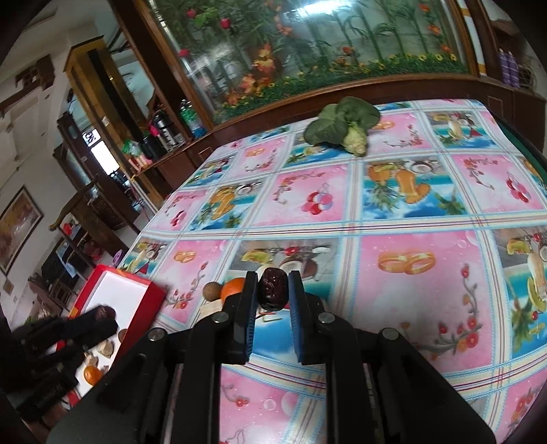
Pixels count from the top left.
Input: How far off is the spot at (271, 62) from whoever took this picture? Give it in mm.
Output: 947 millimeters
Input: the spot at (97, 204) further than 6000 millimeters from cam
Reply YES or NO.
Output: NO
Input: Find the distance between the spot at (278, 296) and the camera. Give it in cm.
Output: 11.0 centimeters
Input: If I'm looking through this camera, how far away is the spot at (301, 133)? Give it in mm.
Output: 431 millimeters
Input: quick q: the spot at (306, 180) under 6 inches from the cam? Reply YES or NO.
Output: NO
